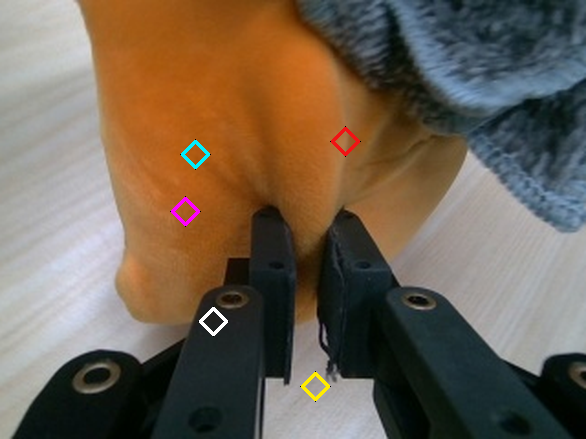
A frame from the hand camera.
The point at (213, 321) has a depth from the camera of 65mm.
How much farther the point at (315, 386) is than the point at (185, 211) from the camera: 54mm.
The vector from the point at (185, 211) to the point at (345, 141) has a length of 41mm.
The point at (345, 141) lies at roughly 88mm from the camera.
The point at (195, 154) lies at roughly 103mm from the camera.
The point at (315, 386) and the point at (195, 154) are 99mm apart.
